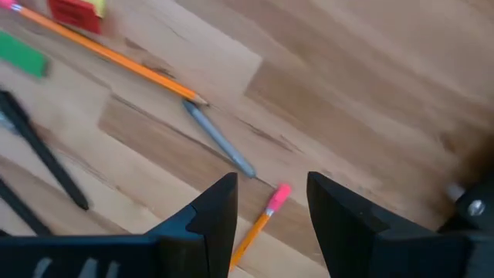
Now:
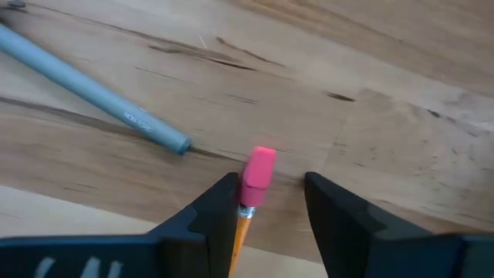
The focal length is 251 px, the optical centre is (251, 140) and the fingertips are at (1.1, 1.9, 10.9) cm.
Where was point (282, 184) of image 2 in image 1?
[291, 204]
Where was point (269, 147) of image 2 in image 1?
[288, 185]
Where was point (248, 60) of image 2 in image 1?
[290, 147]
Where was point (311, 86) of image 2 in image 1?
[315, 164]
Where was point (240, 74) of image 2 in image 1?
[285, 151]
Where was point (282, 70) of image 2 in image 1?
[303, 154]
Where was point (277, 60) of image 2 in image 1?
[301, 149]
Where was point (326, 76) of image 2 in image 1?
[321, 162]
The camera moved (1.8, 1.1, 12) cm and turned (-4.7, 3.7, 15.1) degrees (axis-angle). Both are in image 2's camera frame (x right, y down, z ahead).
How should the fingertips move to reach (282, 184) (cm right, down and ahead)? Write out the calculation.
Same point in image 1: (291, 204)
Lens distortion: small, but the parallax is too slight for a reliable depth
Estimated depth: about 10.8 cm
Right of the camera = (x - centre x) * depth / focal length = (282 - 251) * 10.8 / 251 = 1.3 cm
Down from the camera = (y - centre y) * depth / focal length = (184 - 140) * 10.8 / 251 = 1.9 cm
From the fingertips = (right, down, depth) - fingertips = (1.3, 1.9, 10.8) - (1.1, 1.9, 10.9) = (0.2, 0.0, -0.1) cm
Would the fingertips close on that exact spot? yes
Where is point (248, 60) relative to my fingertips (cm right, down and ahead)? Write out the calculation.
Same point in image 1: (290, 147)
Lens distortion: small
Without the rotation = (290, 147) rotated by (4.7, -3.7, -15.1) degrees = (272, 118)
Parallax in y = 118 - 60 = 58 px
Pixels from centre = 118 - 140 = -22 px
Depth = (focal length * move down - pixels from centre * move ahead) / parallax = (251 * 1.1 - (-22) * 12) / 58 = (276.1 - (-264)) / 58 = 540.1 / 58 = 9.3 cm
Right of the camera = (x - centre x) * depth / focal length = (248 - 251) * 9.3 / 251 = -0.1 cm
Down from the camera = (y - centre y) * depth / focal length = (60 - 140) * 9.3 / 251 = -3.0 cm
From the fingertips = (right, down, depth) - fingertips = (-0.1, -3.0, 9.3) - (1.1, 1.9, 10.9) = (-1.2, -4.9, -1.6) cm
Would the fingertips close on that exact spot? no
